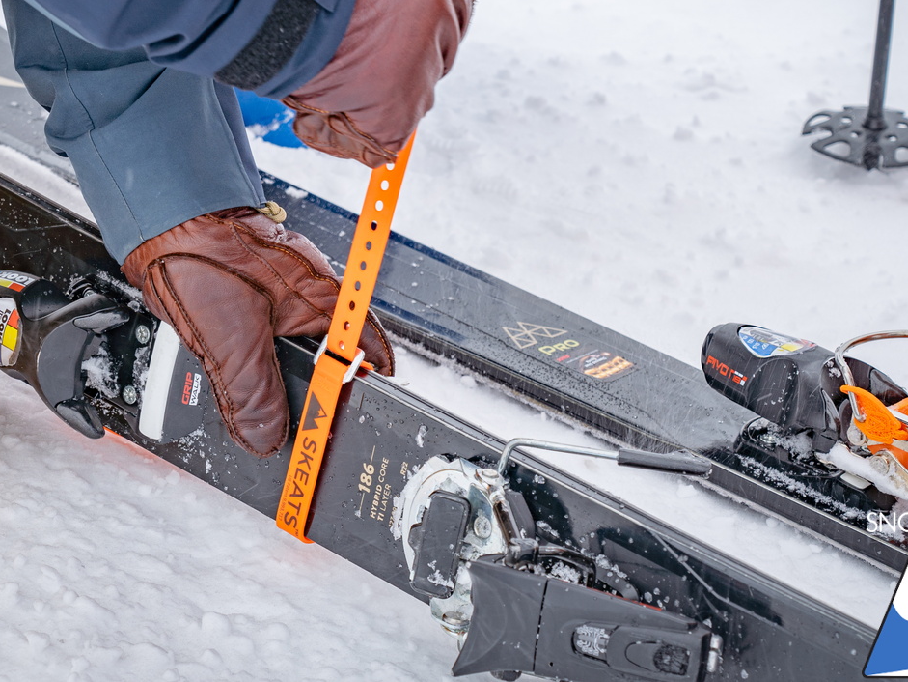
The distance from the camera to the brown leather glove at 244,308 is 36 inches.
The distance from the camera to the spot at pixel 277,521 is 37 inches.
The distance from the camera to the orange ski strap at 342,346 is 36 inches.
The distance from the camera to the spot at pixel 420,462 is 36 inches.
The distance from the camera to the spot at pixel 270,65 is 30 inches.
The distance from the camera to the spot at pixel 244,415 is 36 inches.
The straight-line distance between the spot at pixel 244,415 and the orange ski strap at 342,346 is 3 inches.
